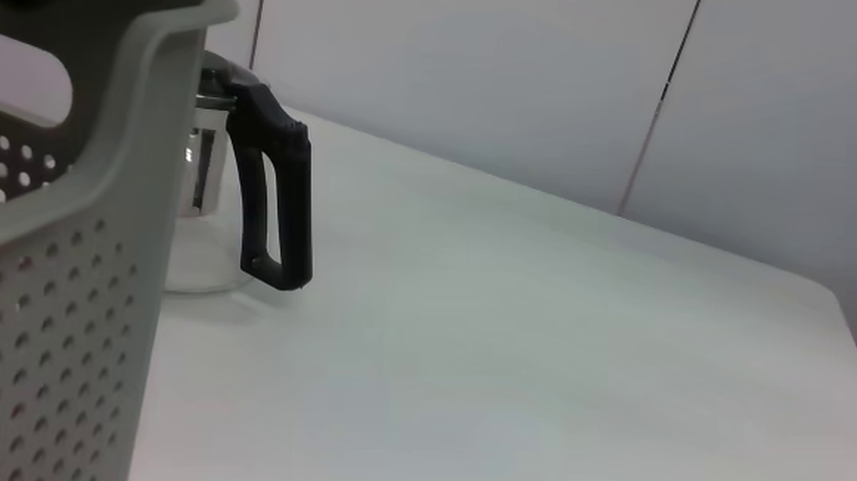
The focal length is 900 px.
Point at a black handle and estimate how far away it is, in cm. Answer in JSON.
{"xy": [263, 127], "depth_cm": 46.0}
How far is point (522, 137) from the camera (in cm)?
85.9
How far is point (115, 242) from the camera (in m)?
0.242
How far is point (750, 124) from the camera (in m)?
0.803
